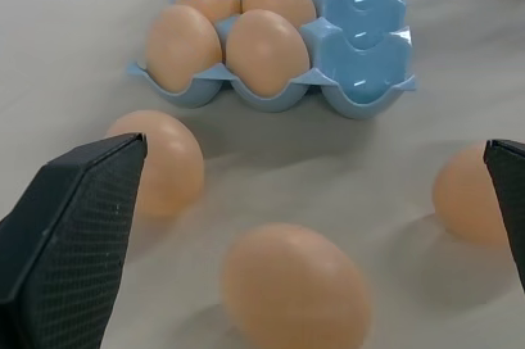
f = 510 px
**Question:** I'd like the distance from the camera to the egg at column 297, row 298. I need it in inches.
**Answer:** I'd estimate 5.5in.

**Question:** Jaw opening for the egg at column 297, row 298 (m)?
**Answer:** Close to 0.047m.

